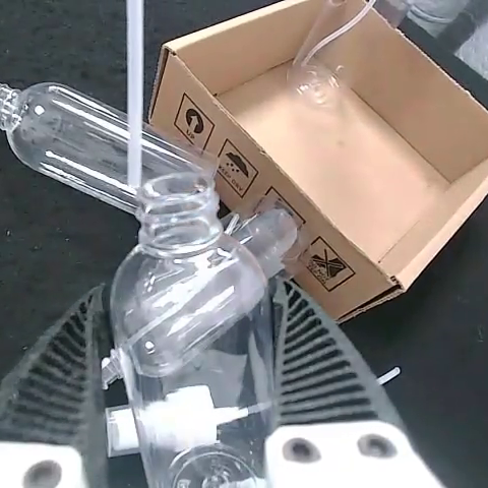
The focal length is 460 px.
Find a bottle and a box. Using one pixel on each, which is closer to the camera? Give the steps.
Bottle: pixel (68, 136), depth ≈ 20.0 cm
Box: pixel (382, 178), depth ≈ 30.4 cm
Compare the depths: 20.0 < 30.4
Closer to the camera: bottle
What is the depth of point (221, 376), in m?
0.115
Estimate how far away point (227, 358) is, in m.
0.114
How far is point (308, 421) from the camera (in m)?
0.086
